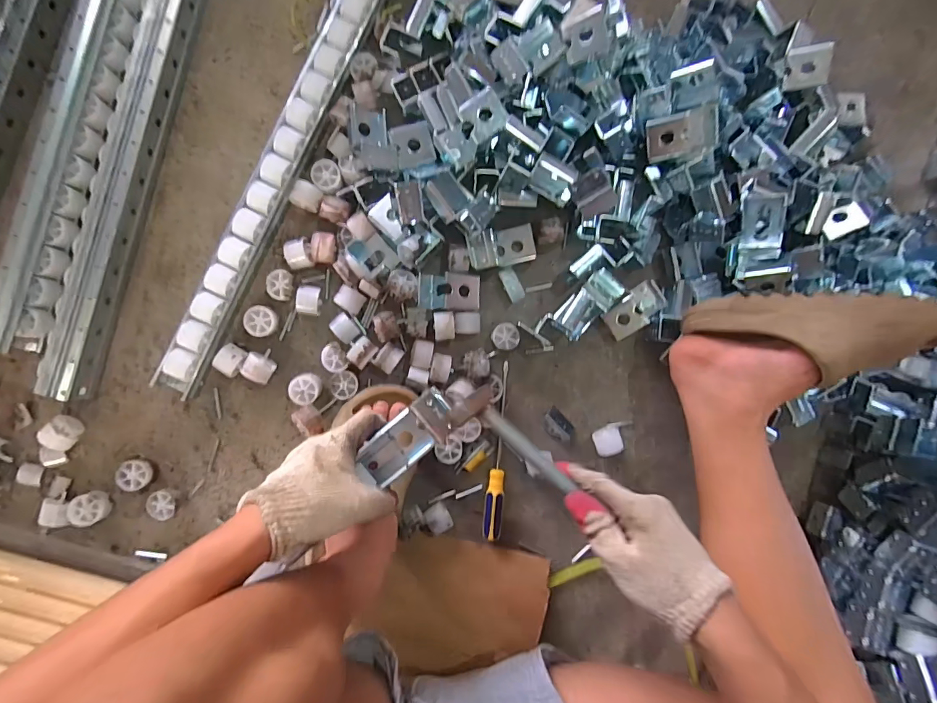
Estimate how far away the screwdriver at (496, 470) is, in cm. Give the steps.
Edges: (508, 362), (487, 542)
Physical span across the line of sight: about 23.4 cm
Span in the image = sqrt((508 - 487)^2 + (542 - 362)^2) = 181 px
Focal length: about 440 px
Depth = focal length * physical span / span in the image = 440 * 23.4 / 181 = 56.9 cm
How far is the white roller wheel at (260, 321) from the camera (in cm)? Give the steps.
Edges: (242, 321), (279, 321)
Physical span across the line of sight: about 4.6 cm
Span in the image = 279 - 242 = 37 px
Depth = focal length * physical span / span in the image = 440 * 4.6 / 37 = 54.7 cm
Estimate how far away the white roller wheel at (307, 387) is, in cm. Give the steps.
Edges: (287, 389), (322, 389)
Physical span across the line of sight: about 4.3 cm
Span in the image = 322 - 287 = 35 px
Depth = focal length * physical span / span in the image = 440 * 4.3 / 35 = 54.1 cm
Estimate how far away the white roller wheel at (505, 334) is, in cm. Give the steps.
Edges: (490, 336), (520, 336)
Physical span across the line of sight: about 3.9 cm
Span in the image = 520 - 490 = 30 px
Depth = focal length * physical span / span in the image = 440 * 3.9 / 30 = 57.2 cm
